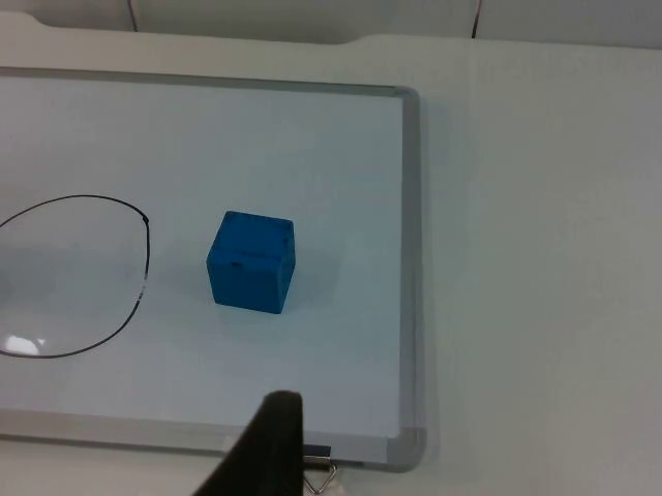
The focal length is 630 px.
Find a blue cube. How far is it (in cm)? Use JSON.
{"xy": [250, 261], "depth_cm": 42.4}
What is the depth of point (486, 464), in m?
0.393
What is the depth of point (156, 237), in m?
0.509
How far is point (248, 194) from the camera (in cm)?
54.0
